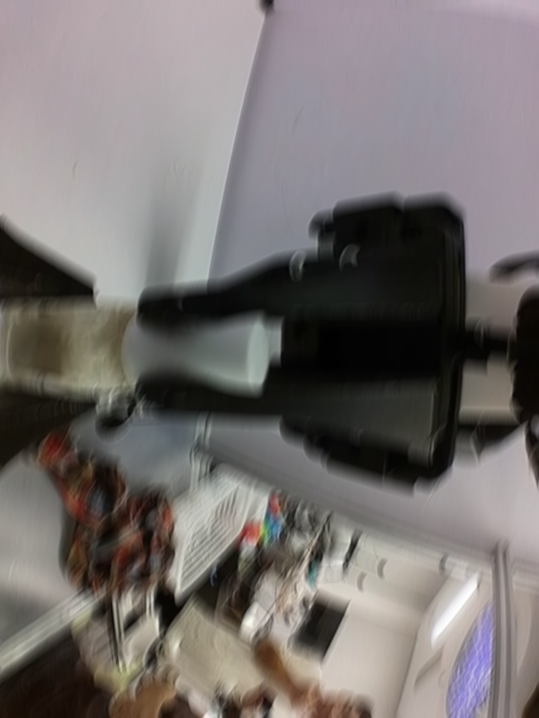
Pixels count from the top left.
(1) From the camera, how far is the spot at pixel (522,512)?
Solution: Depth: 0.589 m.
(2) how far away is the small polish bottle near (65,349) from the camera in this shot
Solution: 0.073 m.
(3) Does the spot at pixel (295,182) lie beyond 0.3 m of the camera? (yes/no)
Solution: yes
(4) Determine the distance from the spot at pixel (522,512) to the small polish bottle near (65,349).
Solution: Straight line: 0.799 m.
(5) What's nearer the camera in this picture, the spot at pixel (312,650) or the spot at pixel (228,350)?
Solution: I'd say the spot at pixel (228,350).
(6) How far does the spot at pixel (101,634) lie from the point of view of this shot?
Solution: Roughly 1.709 m from the viewpoint.
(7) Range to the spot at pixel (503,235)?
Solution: Approximately 0.539 m.
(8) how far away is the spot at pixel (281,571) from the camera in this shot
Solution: Around 2.922 m.
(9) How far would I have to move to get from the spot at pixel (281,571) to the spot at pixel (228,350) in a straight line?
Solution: Around 3.433 m, point to point.
